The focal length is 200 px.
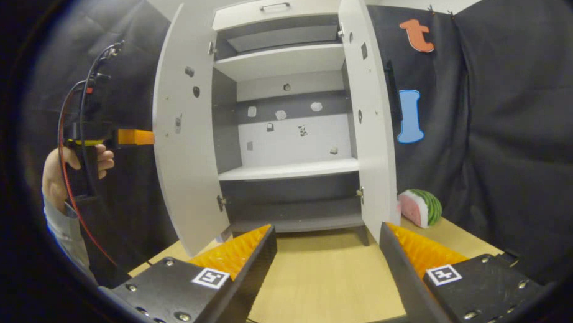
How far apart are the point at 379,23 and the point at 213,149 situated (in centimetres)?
107.6

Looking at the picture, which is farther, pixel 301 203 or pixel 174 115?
pixel 301 203

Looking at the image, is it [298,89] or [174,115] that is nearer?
[174,115]

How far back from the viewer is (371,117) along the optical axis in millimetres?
389

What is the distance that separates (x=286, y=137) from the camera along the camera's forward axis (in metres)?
0.863

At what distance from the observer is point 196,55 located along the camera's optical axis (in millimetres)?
489

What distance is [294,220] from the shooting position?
2.497 feet

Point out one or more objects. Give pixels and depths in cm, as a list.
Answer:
- desk (325, 284): 50.2 cm

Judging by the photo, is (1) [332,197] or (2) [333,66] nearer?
(2) [333,66]

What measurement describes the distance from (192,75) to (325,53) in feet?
1.496

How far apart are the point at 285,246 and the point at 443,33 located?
1.496 m

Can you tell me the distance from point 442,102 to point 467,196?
0.694m

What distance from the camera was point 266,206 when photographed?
94.1 cm

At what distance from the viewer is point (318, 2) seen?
0.492m

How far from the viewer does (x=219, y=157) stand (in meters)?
0.711

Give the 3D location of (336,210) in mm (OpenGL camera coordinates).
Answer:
(200, -233, -788)

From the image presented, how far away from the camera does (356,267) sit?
550 mm

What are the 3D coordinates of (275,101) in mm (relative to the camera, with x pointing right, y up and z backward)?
(-55, 293, -836)
